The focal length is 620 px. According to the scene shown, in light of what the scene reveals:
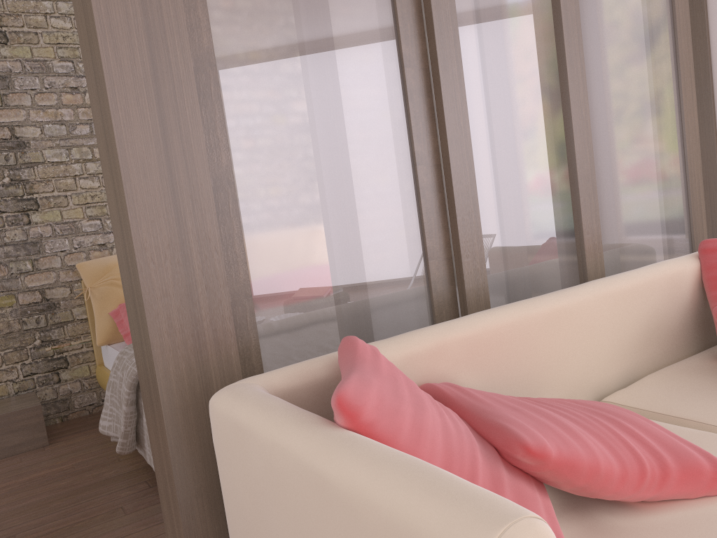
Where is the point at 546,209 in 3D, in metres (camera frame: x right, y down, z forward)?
(0.67, -0.21, 2.20)

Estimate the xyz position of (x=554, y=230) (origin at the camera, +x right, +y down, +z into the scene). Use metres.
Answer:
(0.70, -0.14, 2.23)

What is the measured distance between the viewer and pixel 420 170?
1938mm

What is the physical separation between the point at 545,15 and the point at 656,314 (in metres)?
1.10

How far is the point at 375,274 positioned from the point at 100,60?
930mm

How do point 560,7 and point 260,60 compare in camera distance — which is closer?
point 260,60

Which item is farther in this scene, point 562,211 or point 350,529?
point 562,211

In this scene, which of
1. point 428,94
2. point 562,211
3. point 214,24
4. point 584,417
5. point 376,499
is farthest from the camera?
point 562,211

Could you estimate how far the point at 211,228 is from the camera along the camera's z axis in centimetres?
147

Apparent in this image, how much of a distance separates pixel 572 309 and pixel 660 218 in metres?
0.94

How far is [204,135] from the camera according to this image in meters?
1.57

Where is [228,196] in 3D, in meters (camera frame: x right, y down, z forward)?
(-0.34, -0.19, 1.61)

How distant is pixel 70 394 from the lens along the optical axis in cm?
393

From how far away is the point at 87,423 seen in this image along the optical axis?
12.5 feet

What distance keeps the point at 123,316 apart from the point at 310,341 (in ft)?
7.46

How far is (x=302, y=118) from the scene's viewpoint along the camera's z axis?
5.68ft

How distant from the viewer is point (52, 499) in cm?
273

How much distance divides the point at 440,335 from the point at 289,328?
427mm

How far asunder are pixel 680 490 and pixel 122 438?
2.26m

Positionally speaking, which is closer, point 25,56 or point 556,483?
point 556,483

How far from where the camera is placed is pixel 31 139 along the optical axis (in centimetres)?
380

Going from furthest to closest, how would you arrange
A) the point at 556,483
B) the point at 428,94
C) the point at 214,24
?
the point at 428,94 > the point at 214,24 > the point at 556,483

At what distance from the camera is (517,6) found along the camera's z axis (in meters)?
2.11
